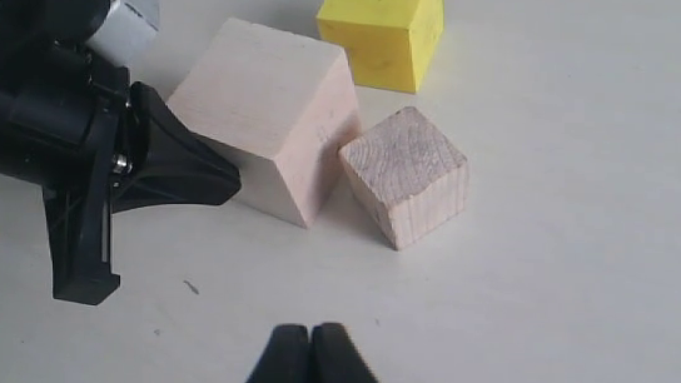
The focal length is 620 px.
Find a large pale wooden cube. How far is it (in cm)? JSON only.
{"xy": [268, 110], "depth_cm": 32.4}
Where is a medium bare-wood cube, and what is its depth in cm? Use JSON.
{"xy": [408, 174], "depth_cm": 31.9}
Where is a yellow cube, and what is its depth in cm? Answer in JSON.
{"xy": [384, 15], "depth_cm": 36.5}
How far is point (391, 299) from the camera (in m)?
0.340
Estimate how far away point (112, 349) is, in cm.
36.8
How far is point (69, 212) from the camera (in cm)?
26.6
